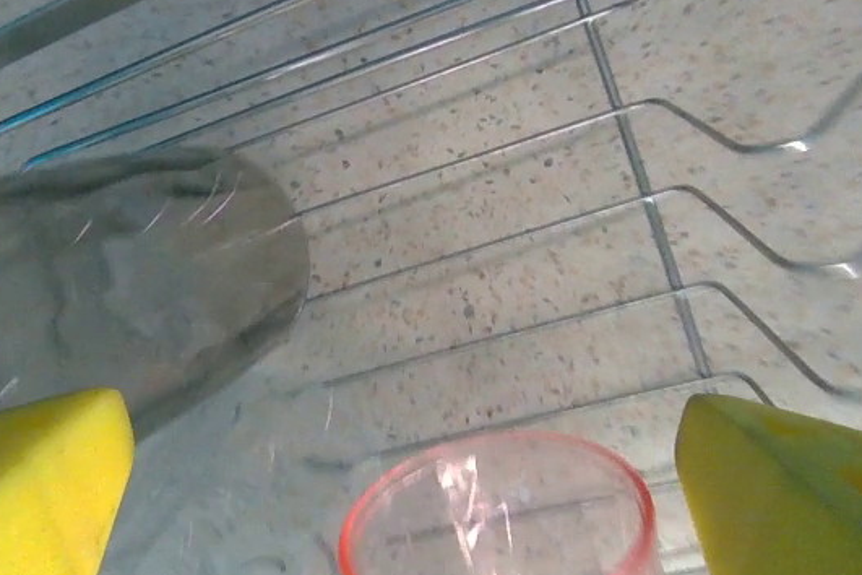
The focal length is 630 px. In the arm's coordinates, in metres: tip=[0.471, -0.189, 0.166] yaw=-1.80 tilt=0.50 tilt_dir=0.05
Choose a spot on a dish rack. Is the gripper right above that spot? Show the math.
Dish rack: pixel (541, 254)
Where the gripper would land: (460, 290)
Error right in the image ≈ 0.030 m
Error up in the image ≈ 0.014 m
Image right, in the arm's axes = (cos(yaw), sin(yaw)) = (cos(-1.80), sin(-1.80)) = (-0.227, -0.974)
Image up, in the arm's axes = (-sin(yaw), cos(yaw)) = (0.974, -0.227)
Move = error right × image right + error up × image up = 0.030 × (-0.227, -0.974) + 0.014 × (0.974, -0.227) = (0.007, -0.032) m
Target = tip + move = (0.471, -0.189) + (0.007, -0.032) = (0.478, -0.221) m
Length of the move = √(0.007² + (-0.032)²) = 0.033 m
Lined up (within 0.02 m)? 0.033 ≥ 0.02, so no
